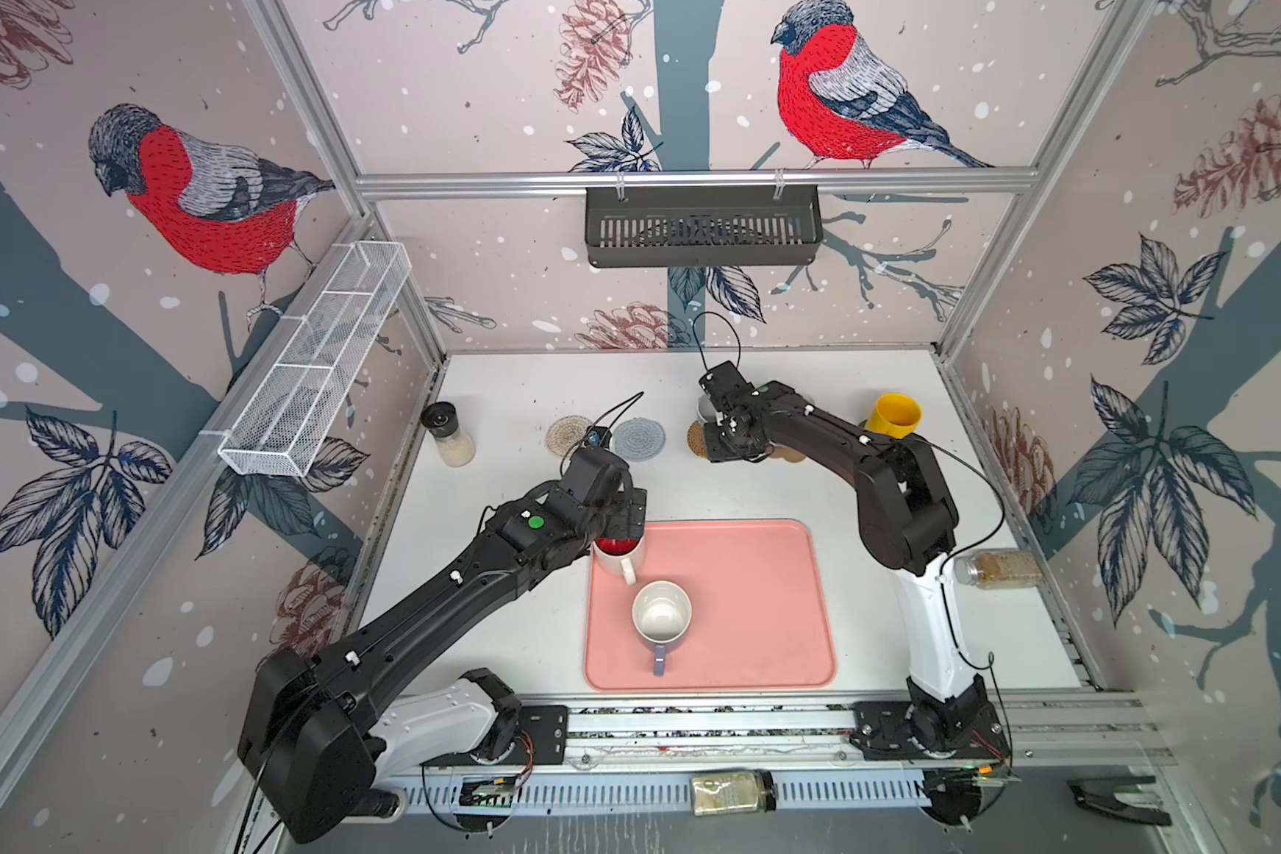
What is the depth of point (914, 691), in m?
0.674
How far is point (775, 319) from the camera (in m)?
1.228
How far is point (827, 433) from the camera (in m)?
0.646
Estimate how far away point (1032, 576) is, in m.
0.845
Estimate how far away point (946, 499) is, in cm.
59.1
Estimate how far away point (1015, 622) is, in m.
0.852
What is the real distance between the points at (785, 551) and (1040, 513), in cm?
48.0
